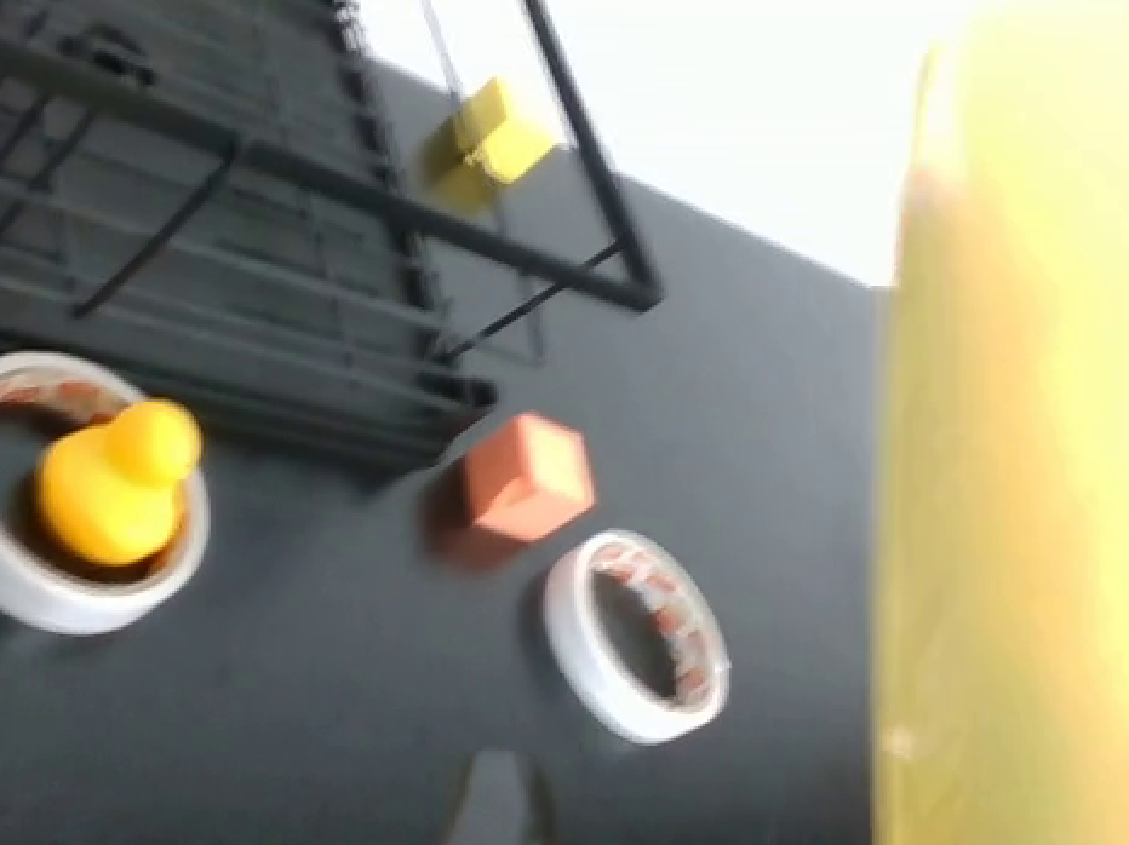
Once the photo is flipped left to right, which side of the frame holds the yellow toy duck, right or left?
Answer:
right
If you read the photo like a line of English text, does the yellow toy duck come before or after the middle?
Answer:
before
